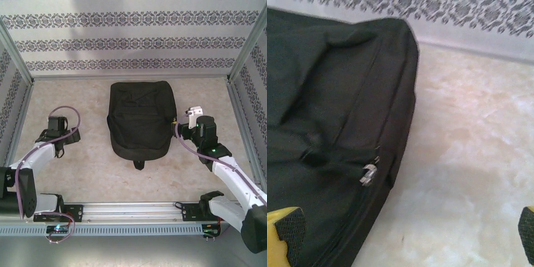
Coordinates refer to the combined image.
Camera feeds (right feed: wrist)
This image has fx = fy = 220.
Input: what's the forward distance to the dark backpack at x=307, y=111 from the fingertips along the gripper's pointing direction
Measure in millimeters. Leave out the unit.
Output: 122
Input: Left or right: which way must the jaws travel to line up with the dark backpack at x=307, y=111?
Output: left
